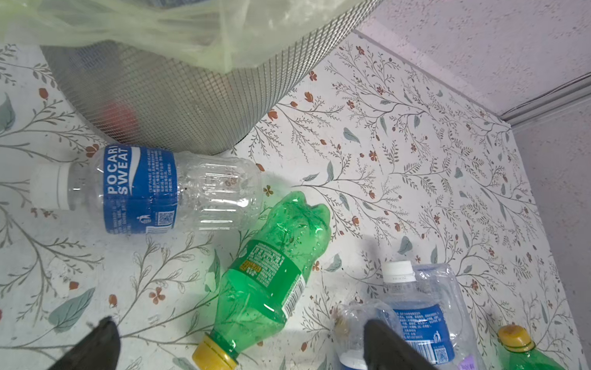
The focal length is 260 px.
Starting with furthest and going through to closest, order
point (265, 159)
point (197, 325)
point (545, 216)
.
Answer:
1. point (545, 216)
2. point (265, 159)
3. point (197, 325)

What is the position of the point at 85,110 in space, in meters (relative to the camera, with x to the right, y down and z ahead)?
(-0.160, -0.054, 0.172)

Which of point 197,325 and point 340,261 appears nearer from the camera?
point 197,325

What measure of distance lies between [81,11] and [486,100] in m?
0.823

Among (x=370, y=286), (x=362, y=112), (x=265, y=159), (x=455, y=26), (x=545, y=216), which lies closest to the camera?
(x=265, y=159)

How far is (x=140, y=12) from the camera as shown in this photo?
3.39 inches

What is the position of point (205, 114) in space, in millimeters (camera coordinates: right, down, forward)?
(-60, -43, 162)

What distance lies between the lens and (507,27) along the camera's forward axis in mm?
552

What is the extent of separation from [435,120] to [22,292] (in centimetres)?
60.4

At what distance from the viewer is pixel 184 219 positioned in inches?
7.09

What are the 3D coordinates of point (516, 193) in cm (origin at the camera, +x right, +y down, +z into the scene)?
(42.9, 1.6, 60.3)

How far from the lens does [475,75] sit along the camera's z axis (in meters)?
0.644

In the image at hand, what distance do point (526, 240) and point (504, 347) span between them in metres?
0.221

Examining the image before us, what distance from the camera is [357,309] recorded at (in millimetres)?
275

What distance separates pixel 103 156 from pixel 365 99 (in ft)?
1.242

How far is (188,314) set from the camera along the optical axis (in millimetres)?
204

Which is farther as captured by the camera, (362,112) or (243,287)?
(362,112)

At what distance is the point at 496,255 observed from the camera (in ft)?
1.602

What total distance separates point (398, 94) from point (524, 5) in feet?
0.819

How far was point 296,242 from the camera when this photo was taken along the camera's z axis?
0.711 feet

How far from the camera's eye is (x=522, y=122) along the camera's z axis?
0.734 metres

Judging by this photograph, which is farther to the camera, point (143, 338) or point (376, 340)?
point (143, 338)

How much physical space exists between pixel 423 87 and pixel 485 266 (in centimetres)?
30.6
